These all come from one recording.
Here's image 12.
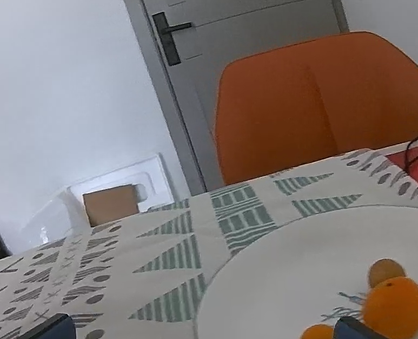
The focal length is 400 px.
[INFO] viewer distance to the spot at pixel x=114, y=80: 1.69 metres.
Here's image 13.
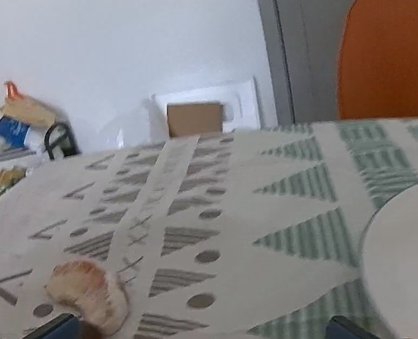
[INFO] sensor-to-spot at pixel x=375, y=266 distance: 0.21 metres.
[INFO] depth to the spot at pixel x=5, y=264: 0.35 metres.
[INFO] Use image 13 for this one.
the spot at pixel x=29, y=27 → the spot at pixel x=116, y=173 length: 1.65 metres.
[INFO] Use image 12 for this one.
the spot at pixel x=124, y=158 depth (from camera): 1.79 metres.
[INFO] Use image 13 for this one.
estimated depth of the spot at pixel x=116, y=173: 0.50 metres.
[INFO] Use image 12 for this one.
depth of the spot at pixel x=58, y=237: 1.64 metres.
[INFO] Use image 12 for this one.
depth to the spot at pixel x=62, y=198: 1.68 metres.
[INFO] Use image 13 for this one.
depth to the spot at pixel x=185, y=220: 0.35 metres.
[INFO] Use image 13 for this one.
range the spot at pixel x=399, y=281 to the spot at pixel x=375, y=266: 0.02 metres.
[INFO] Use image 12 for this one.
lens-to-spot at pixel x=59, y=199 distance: 1.68 metres.
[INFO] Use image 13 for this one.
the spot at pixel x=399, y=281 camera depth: 0.21 metres.
